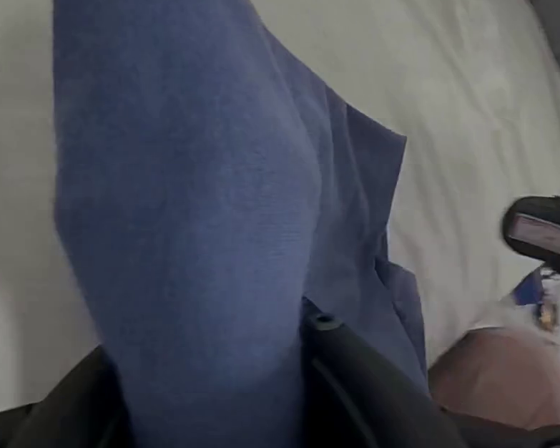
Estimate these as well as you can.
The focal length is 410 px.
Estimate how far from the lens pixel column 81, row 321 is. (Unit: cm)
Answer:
15.2 centimeters
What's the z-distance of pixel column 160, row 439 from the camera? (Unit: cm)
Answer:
7.7 centimeters
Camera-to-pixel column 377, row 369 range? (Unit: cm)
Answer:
8.1 centimeters
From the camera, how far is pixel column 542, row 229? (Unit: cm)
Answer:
23.9 centimeters
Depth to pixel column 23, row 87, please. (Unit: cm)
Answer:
14.6 centimeters
